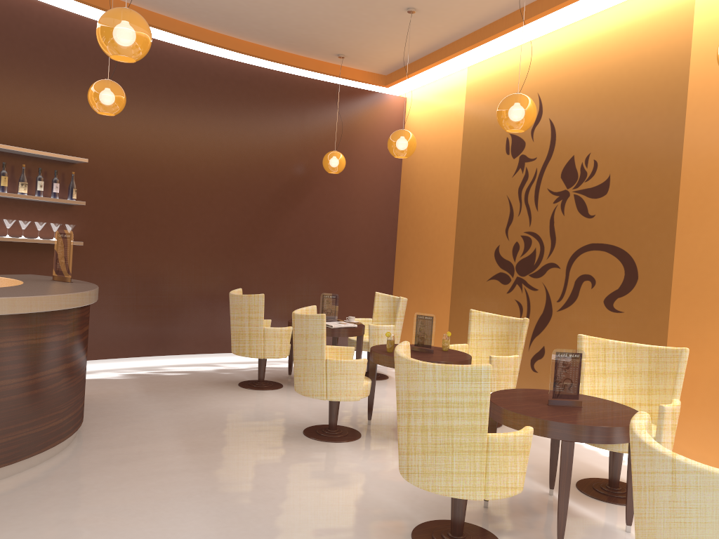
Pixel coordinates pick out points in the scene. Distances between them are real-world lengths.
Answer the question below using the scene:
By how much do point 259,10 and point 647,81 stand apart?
394cm

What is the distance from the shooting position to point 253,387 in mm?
6561

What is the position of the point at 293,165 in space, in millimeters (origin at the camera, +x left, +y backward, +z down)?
(885, -8307, -1391)

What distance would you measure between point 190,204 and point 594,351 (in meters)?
5.04

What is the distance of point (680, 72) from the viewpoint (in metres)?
4.95

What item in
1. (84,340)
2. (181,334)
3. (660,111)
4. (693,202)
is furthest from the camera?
(181,334)

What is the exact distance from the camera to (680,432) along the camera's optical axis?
188 inches

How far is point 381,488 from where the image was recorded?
3.98 meters

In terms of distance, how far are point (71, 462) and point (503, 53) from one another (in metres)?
5.89

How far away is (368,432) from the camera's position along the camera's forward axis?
5.21 m

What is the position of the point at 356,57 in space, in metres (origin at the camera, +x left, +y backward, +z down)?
(0.04, -8.01, -2.72)

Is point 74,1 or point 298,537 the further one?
point 74,1

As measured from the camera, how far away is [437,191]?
8.16 meters

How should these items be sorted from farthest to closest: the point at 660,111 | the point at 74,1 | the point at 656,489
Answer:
the point at 74,1
the point at 660,111
the point at 656,489

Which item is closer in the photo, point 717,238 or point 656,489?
point 656,489

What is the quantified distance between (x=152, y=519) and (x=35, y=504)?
0.67 metres

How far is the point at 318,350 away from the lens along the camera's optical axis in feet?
15.6

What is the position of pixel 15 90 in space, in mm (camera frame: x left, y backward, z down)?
(3389, -6127, -1758)

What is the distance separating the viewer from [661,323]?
4.98 metres

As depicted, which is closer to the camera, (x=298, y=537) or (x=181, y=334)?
(x=298, y=537)

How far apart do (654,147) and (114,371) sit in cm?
584

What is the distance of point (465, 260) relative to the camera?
7494mm

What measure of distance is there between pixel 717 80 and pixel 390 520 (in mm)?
3951
